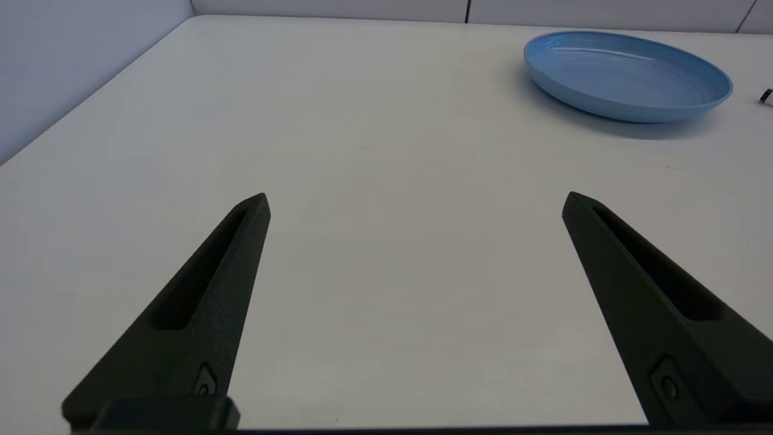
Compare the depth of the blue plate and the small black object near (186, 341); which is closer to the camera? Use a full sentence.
Depth-wise, of the blue plate and the small black object near (186, 341), the nearer is the small black object.
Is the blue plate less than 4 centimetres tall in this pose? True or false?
true
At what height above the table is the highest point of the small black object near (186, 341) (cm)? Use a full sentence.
Measured up from the table, the highest point of the small black object near (186, 341) is at 11.3 centimetres.
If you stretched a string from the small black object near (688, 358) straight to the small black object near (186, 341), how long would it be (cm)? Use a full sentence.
The direct distance between the small black object near (688, 358) and the small black object near (186, 341) works out to 9.0 centimetres.
